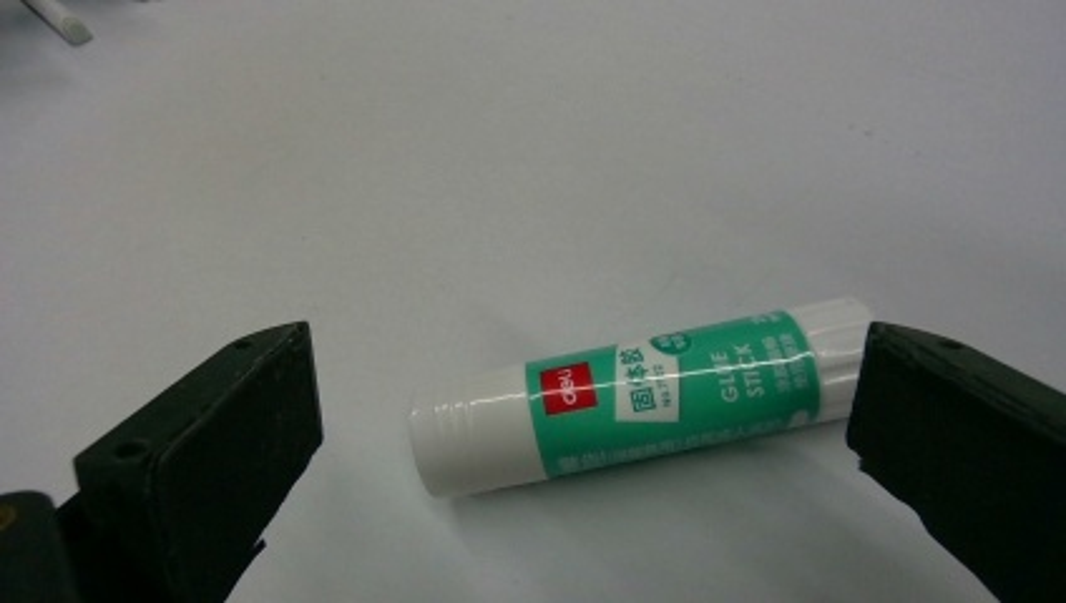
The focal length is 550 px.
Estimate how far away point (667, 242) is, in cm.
15.9
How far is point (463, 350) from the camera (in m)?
0.15
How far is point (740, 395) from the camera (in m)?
0.11
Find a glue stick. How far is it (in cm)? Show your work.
Pixel: (664, 395)
Edge pixels: (634, 343), (657, 456)
Apparent size = sqrt((657 - 634)**2 + (456 - 343)**2) = 115 px
Physical size ~ 2.4 cm
Distance from the camera = focal length * physical size / apparent size = 550 * 2.4 / 115 = 11.5 cm
